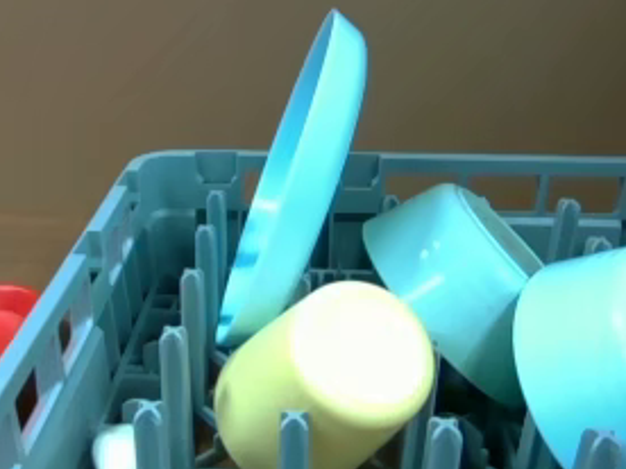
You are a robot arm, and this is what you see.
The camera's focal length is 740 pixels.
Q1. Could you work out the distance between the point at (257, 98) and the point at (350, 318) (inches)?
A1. approximately 13.7 inches

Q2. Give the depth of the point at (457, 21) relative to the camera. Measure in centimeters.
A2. approximately 57.2 centimeters

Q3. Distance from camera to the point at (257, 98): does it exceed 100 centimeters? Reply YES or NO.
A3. NO

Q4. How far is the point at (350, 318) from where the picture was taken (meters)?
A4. approximately 0.283 meters

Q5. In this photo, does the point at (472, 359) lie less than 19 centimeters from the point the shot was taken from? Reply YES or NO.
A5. NO

